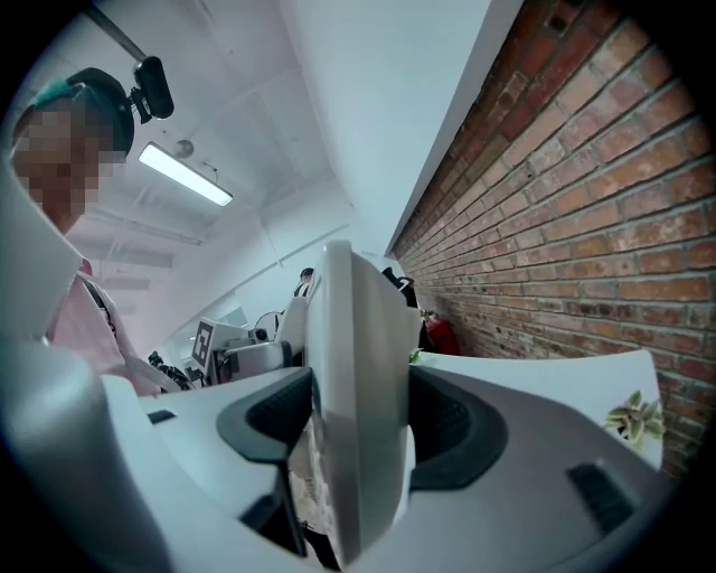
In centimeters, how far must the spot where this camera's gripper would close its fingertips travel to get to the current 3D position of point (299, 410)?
4.1

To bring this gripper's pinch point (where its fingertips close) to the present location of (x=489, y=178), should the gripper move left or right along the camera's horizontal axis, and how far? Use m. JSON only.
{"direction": "right", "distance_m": 0.439}

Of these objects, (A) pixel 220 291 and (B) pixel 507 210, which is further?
(A) pixel 220 291

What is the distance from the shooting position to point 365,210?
6.061ft

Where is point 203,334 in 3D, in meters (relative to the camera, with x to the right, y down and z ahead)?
(-0.194, 0.060, 0.164)

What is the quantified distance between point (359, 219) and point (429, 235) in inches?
62.41

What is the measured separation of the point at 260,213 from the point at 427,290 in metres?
2.85

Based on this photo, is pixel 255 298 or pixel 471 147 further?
pixel 255 298

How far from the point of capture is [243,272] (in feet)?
8.35

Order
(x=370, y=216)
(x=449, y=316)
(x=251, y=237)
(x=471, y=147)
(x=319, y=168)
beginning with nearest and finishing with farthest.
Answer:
(x=471, y=147), (x=449, y=316), (x=370, y=216), (x=319, y=168), (x=251, y=237)

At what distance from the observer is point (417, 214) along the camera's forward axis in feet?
3.44

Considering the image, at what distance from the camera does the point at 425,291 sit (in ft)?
5.49

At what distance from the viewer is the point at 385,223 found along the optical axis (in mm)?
1372

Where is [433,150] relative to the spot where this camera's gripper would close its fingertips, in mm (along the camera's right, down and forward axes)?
(256, -499, 336)

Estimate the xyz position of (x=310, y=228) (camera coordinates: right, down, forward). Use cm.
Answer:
(-72.7, -87.9, 247.8)

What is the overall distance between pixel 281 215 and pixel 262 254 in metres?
0.71

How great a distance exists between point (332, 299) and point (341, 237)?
2.49 metres

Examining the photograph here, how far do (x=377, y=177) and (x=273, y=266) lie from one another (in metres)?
2.16

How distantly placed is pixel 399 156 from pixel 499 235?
513 mm

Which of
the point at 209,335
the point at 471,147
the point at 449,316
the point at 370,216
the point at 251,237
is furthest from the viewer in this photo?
the point at 251,237

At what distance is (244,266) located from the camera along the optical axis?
2.54 metres

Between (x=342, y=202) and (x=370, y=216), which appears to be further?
(x=342, y=202)

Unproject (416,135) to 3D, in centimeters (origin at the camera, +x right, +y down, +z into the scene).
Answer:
(19.7, -50.3, 44.1)

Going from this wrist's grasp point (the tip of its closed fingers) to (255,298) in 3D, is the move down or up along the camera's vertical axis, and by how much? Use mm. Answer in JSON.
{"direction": "down", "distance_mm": 146}

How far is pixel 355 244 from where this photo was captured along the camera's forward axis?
95.62 inches

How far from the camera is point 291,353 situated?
0.12 m

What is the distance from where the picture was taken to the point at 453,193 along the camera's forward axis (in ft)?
2.05
